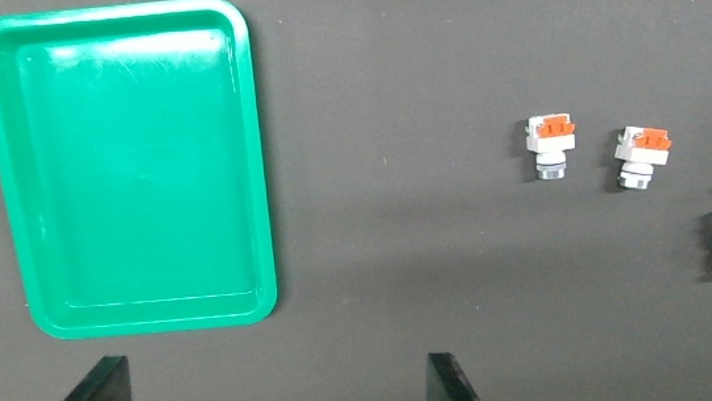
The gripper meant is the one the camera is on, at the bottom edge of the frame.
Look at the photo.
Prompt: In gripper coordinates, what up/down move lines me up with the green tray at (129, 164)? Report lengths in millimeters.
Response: 62 mm up

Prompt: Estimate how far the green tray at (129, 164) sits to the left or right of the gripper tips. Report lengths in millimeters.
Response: 181 mm to the left

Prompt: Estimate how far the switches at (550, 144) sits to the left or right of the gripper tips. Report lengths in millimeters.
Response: 244 mm to the right

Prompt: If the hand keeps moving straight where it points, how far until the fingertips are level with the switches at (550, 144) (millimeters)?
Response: Around 345 mm

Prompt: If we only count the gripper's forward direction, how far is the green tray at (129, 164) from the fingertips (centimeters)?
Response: Around 37.4 cm

